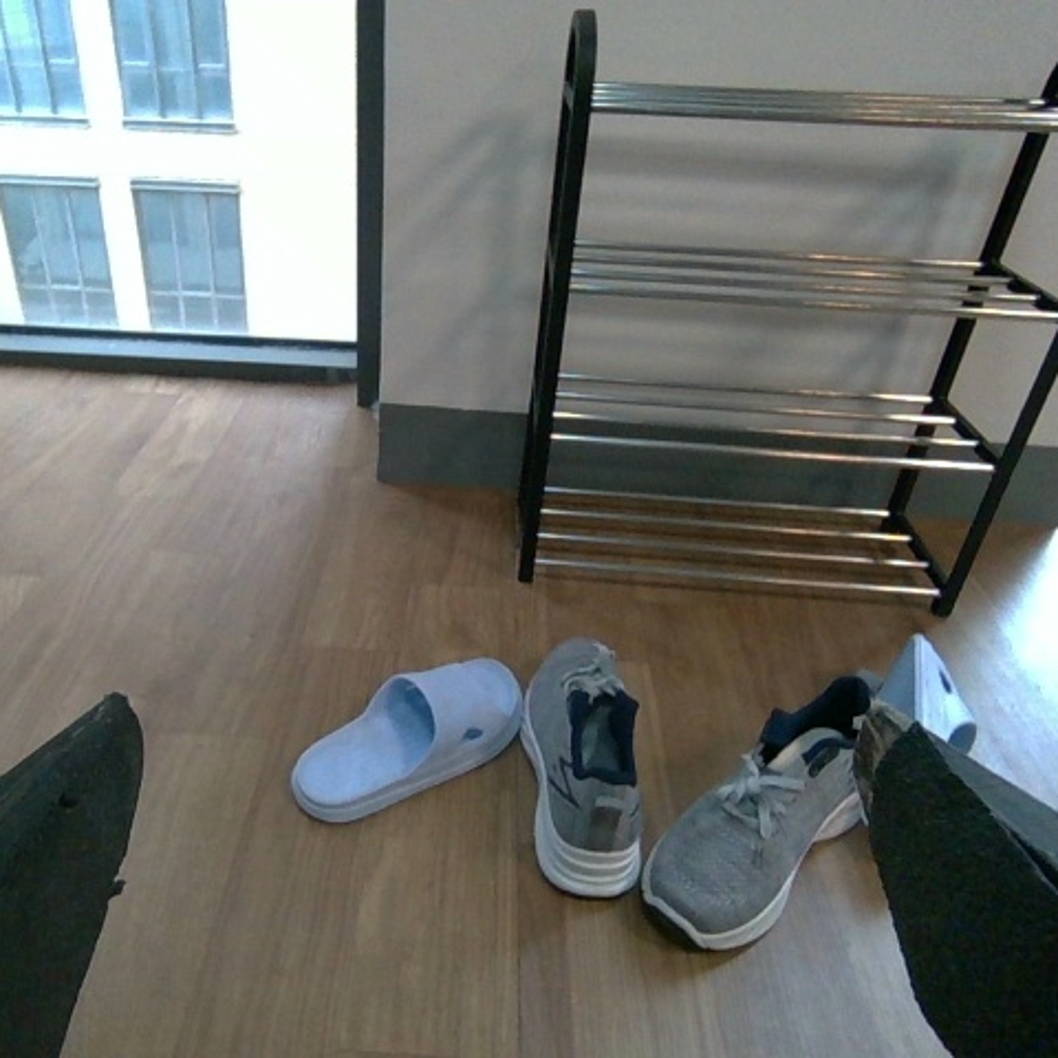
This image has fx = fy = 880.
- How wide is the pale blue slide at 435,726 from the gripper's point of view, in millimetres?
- About 92 millimetres
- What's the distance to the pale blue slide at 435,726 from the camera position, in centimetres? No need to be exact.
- About 72 centimetres
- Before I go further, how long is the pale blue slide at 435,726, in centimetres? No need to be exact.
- About 21 centimetres
